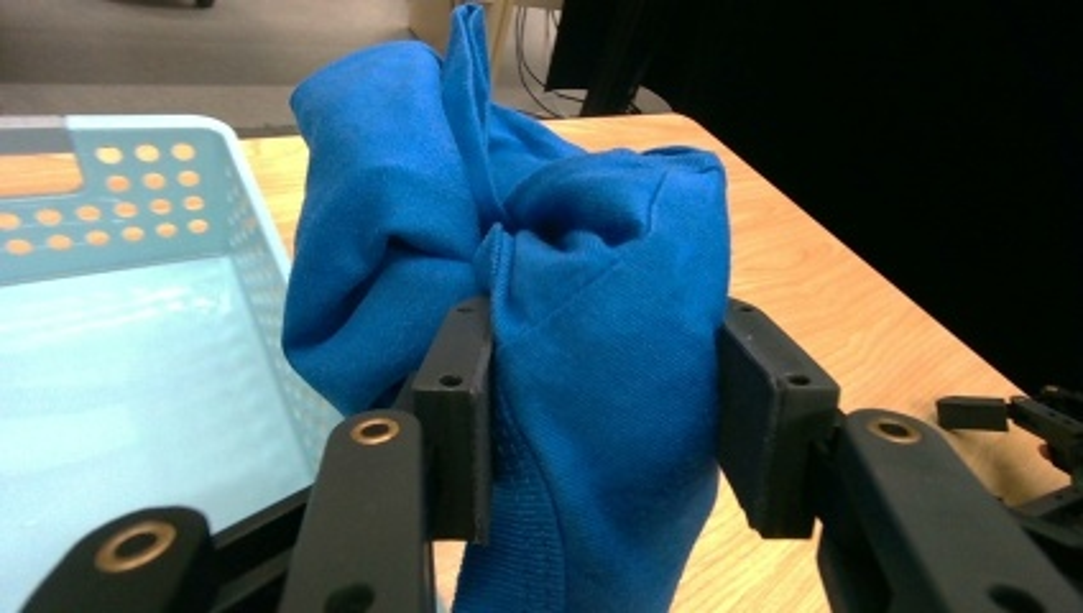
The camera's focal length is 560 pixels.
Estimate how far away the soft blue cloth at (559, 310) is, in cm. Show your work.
Physical size ≈ 7.6 cm
Opposite edges: (288, 302), (722, 316)
Size in the image = sqrt((722 - 288)^2 + (316 - 302)^2) = 434 px
Depth = focal length * physical size / size in the image = 560 * 7.6 / 434 = 9.8 cm
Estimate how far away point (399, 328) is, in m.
0.095
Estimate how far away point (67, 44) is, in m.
1.405
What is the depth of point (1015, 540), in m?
0.051
